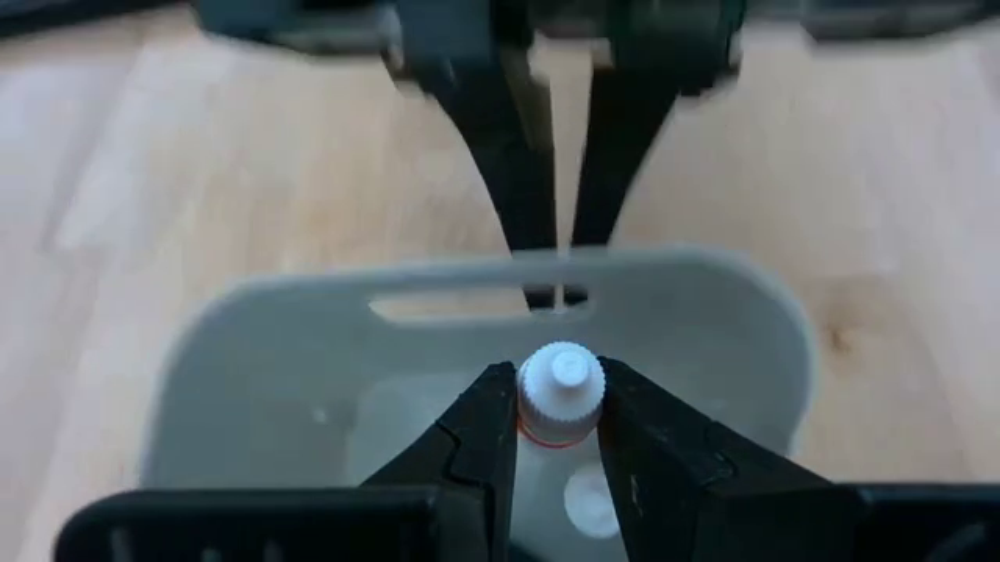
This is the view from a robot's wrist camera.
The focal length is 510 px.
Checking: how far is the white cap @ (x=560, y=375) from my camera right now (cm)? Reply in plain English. The distance from the camera to the white cap @ (x=560, y=375) is 8.2 centimeters.
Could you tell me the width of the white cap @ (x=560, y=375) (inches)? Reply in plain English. The span of the white cap @ (x=560, y=375) from edge to edge is 0.6 inches.
